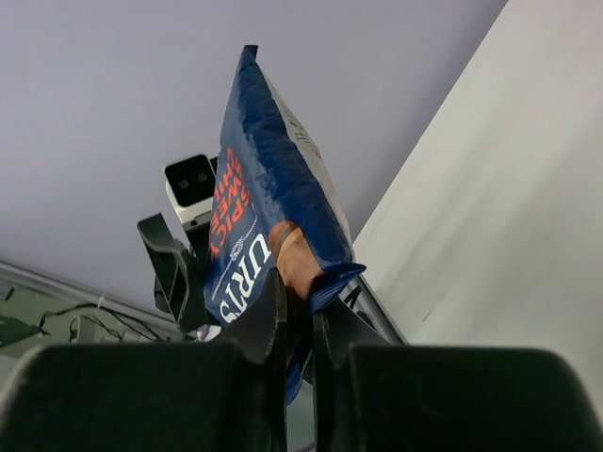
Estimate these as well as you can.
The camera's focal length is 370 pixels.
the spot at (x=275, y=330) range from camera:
86 mm.
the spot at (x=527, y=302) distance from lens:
351 mm.
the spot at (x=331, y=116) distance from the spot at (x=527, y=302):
457 mm.
